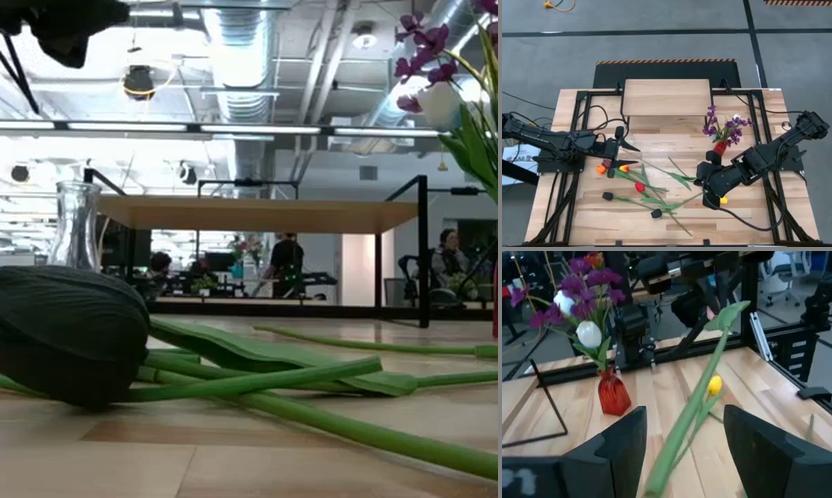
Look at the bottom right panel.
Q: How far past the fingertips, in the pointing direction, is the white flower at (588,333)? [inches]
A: That'd be 10.2 in.
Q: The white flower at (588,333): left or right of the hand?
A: I'm going with left.
